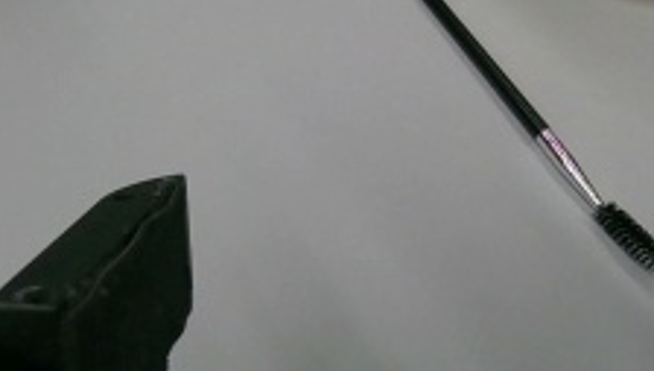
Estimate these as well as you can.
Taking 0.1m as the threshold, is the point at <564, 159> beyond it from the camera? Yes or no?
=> Yes.
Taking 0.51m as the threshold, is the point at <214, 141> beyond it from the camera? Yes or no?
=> No.
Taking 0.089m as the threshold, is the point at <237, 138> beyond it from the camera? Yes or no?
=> Yes.
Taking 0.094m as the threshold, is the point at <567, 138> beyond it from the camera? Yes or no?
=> Yes.
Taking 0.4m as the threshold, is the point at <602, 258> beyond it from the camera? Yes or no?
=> No.
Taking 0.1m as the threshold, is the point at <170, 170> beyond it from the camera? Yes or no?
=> Yes.
